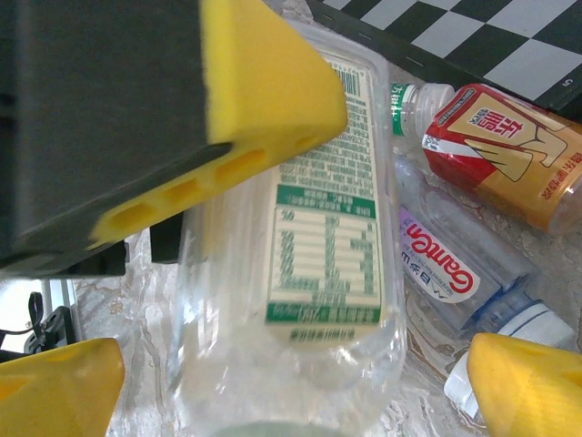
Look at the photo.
[request] Which side of the photo is the orange-labelled bottle at <501, 147> on, right or left?
[reply] Right.
[request] With pixel rows counted downward from the top edge, which has the smaller row number, the purple-lettered bottle at <446, 263> or the orange-labelled bottle at <501, 147>?
[reply] The orange-labelled bottle.
